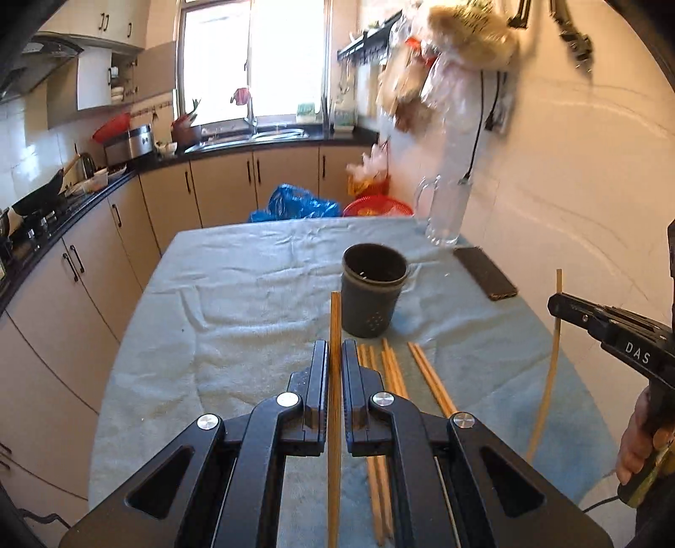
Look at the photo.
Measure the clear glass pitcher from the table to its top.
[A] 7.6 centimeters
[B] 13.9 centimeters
B

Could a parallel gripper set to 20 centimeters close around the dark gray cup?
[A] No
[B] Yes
B

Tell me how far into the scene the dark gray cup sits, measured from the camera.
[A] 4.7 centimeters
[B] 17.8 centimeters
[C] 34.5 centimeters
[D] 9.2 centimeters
C

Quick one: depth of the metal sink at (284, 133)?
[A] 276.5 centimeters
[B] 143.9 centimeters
B

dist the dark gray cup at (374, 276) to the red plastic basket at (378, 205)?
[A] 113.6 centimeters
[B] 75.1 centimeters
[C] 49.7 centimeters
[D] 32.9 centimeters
B

